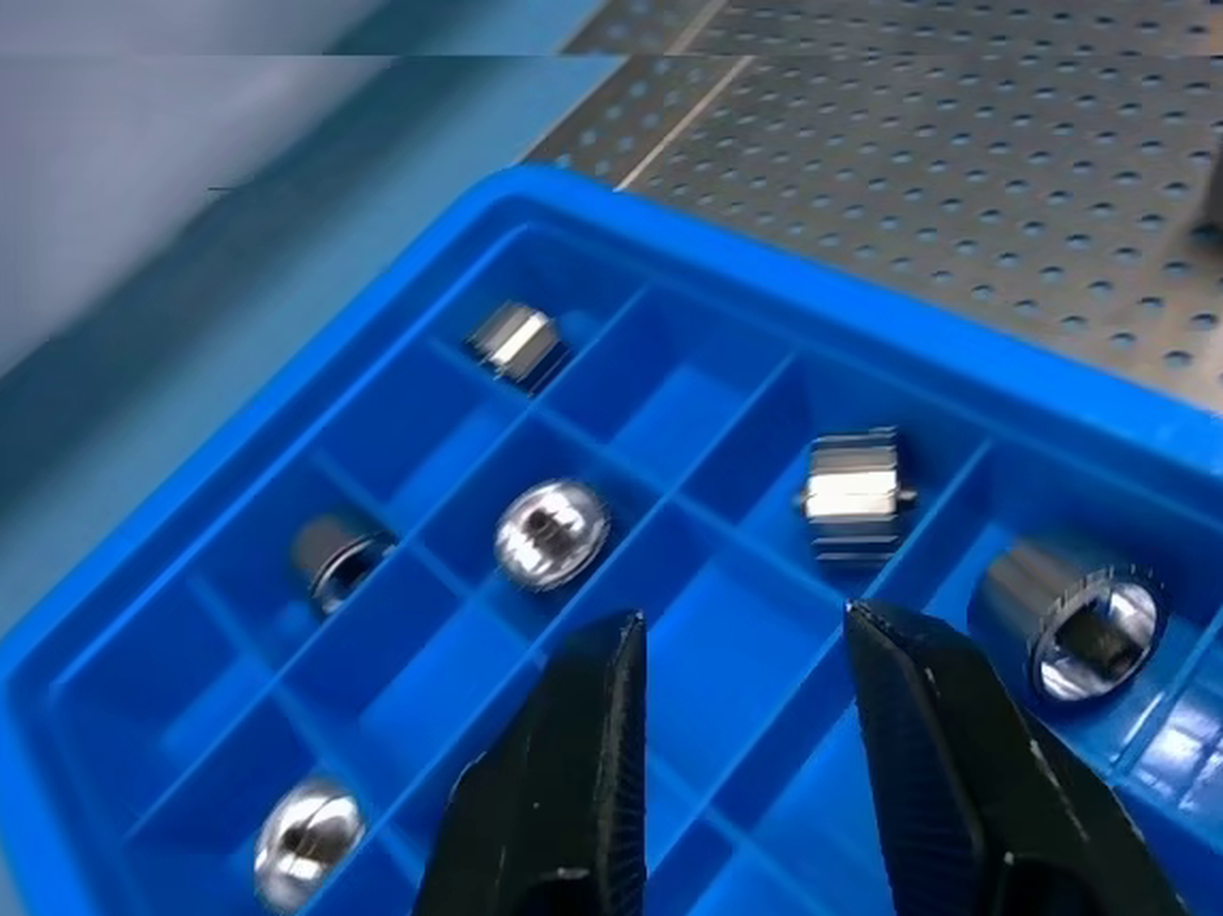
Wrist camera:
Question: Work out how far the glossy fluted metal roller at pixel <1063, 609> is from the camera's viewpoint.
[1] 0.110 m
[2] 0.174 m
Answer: [2] 0.174 m

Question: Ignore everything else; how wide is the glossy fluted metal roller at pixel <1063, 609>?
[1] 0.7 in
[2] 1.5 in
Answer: [2] 1.5 in

